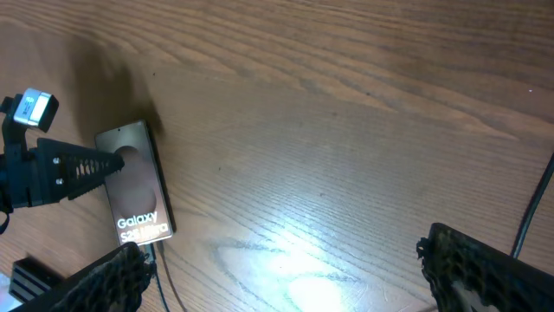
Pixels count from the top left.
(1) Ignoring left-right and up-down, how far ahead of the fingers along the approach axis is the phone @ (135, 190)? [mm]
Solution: Looks like 250 mm.
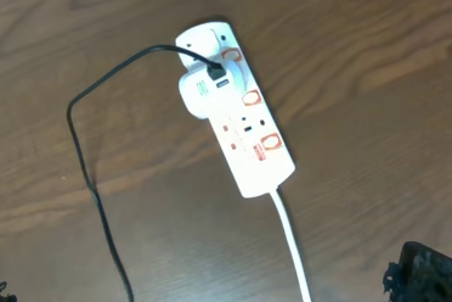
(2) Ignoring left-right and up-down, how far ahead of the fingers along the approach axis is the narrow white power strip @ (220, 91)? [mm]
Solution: Looks like 331 mm.
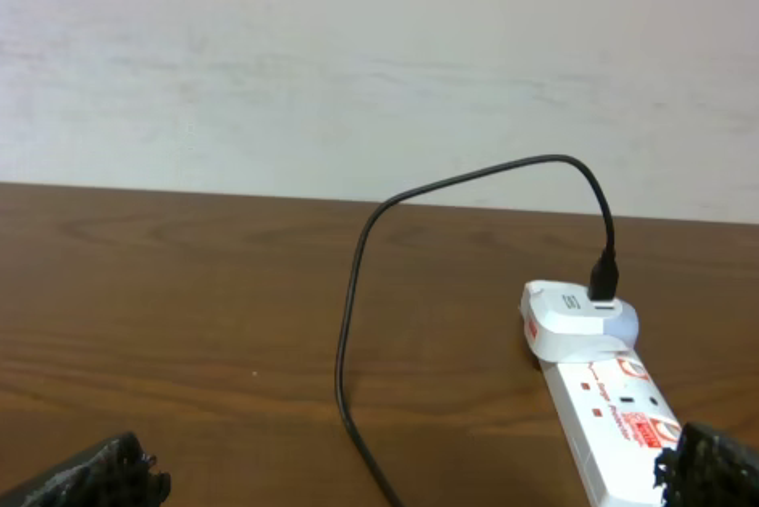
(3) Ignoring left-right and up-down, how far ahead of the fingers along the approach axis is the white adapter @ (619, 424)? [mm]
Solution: Looks like 165 mm.
